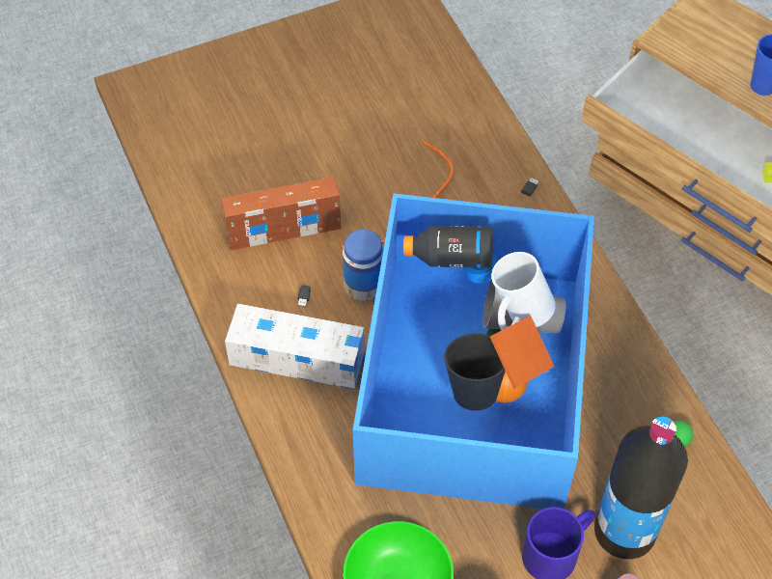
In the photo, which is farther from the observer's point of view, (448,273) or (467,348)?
(448,273)

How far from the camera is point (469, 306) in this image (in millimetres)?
2118

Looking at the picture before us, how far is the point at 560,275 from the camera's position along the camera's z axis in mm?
2135

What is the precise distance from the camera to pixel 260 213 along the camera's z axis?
2117 millimetres

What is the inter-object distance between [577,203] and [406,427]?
1196 mm

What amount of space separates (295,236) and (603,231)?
1.036 m

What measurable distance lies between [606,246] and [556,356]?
96.9cm

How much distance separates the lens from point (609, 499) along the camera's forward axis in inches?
70.92

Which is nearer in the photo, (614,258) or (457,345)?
(457,345)

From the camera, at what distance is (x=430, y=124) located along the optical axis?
7.625ft

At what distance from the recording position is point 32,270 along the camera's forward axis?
2.951 metres

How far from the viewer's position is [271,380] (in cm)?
204.8

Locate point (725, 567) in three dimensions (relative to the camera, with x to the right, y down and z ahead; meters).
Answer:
(0.471, 0.387, 1.886)

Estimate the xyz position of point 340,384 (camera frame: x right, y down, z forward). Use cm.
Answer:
(-6.9, 14.2, 203.7)

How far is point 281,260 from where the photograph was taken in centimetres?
216.9

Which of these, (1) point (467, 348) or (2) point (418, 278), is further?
(2) point (418, 278)

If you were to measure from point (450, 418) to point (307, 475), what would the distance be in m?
0.228
